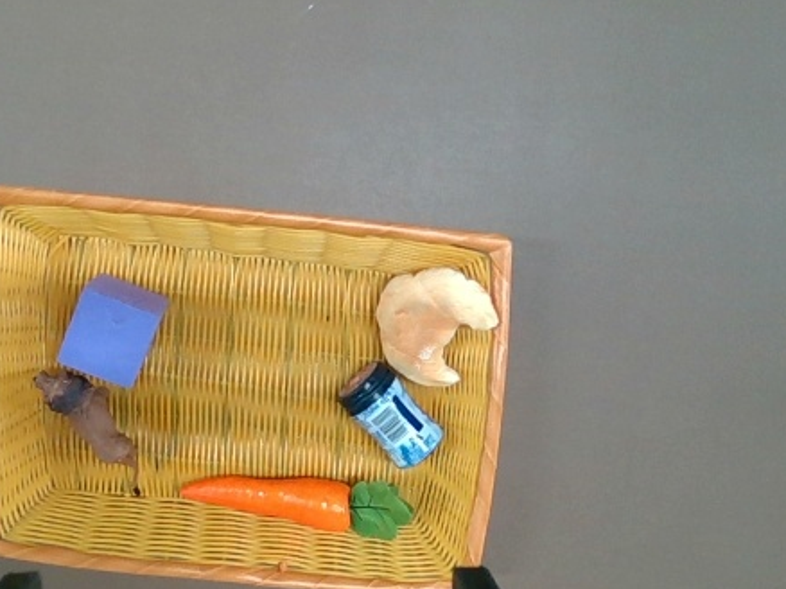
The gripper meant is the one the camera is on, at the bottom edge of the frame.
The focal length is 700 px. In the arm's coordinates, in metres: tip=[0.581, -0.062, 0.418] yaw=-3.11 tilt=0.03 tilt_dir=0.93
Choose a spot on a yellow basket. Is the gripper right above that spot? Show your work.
Yellow basket: at (270, 324)
Going straight down, the gripper lands at: (287, 329)
Error right in the picture ≈ -0.015 m
Error up in the picture ≈ 0.004 m
Picture right, in the arm's axes = (cos(yaw), sin(yaw)) = (cos(-3.11), sin(-3.11)) = (-1.000, -0.032)
Picture up, in the arm's axes = (-sin(yaw), cos(yaw)) = (0.032, -1.000)
Move = error right * picture right + error up * picture up = -0.015 * (-1.000, -0.032) + 0.004 * (0.032, -1.000) = (0.015, -0.004) m
Target = tip + move = (0.581, -0.062) + (0.015, -0.004) = (0.596, -0.066) m
Length of the move = sqrt(0.015^2 + (-0.004)^2) = 0.016 m
Lined up (within 0.02 m)? 0.016 < 0.02, so yes
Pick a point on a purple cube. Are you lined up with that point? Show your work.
Purple cube: at (115, 322)
Going straight down, the gripper lands at: (287, 329)
Error right in the picture ≈ -0.124 m
Error up in the picture ≈ 0.015 m
Picture right, in the arm's axes = (cos(yaw), sin(yaw)) = (cos(-3.11), sin(-3.11)) = (-1.000, -0.032)
Picture up, in the arm's axes = (-sin(yaw), cos(yaw)) = (0.032, -1.000)
Move = error right * picture right + error up * picture up = -0.124 * (-1.000, -0.032) + 0.015 * (0.032, -1.000) = (0.124, -0.011) m
Target = tip + move = (0.581, -0.062) + (0.124, -0.011) = (0.705, -0.073) m
Length of the move = sqrt(0.124^2 + (-0.011)^2) = 0.124 m
Lined up (within 0.02 m)? 0.124 >= 0.02, so no
